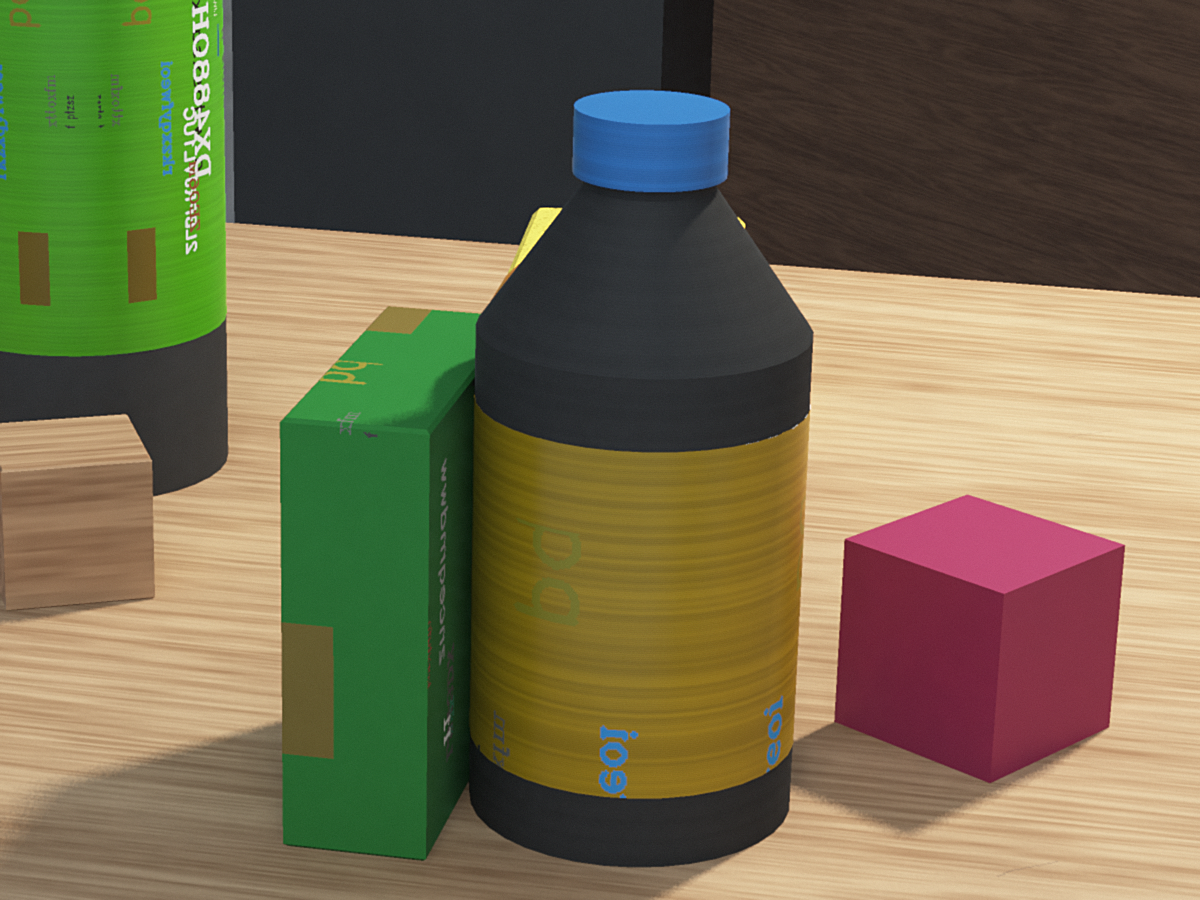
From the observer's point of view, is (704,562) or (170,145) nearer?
(704,562)

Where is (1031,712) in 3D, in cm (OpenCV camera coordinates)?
(9.2, 5.6, 65.1)

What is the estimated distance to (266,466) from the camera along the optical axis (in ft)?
2.705

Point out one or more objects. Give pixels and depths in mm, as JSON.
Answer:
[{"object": "block", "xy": [978, 635], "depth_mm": 639}, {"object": "cube", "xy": [75, 513], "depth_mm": 719}]

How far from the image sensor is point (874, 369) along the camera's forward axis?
0.922 metres

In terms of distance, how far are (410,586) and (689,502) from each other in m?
0.056

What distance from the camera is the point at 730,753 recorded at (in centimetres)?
60.3

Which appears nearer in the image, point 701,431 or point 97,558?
point 701,431

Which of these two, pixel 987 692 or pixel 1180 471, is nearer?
pixel 987 692

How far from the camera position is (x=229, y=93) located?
13.036ft

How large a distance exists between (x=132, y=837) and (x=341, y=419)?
9.9cm

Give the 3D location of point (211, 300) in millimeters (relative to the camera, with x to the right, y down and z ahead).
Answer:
(-102, -39, 801)

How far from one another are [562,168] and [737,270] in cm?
247.7

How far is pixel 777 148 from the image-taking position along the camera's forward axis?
4013 millimetres

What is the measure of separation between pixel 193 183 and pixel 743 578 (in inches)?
9.87

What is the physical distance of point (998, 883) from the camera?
1.976ft

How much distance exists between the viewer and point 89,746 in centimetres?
65.2

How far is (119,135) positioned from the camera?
30.11 inches
